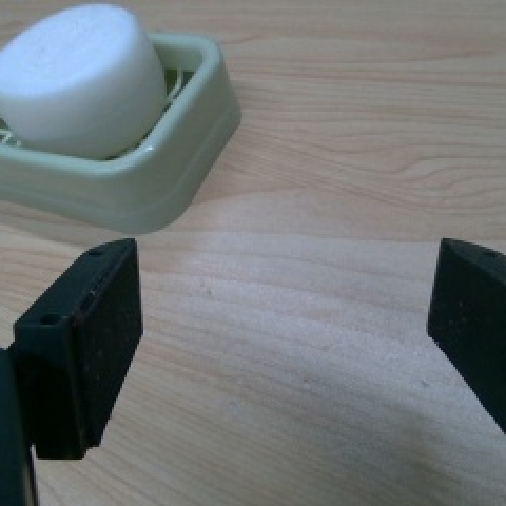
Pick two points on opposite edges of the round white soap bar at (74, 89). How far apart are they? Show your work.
Physical size ≈ 6.1 cm
Edges: (9, 127), (150, 46)
Size in pixels = √((150 − 9)² + (127 − 46)²) = 163 px
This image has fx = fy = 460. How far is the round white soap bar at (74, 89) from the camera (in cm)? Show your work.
Distance = focal length × physical size / size in pixels = 460 × 6.1 / 163 = 17.2 cm
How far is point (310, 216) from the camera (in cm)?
17.0
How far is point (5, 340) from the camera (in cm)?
16.6
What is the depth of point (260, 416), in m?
0.134
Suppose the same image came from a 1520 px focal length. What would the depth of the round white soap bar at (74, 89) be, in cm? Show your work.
Distance = focal length × physical size / size in pixels = 1520 × 6.1 / 163 = 56.9 cm
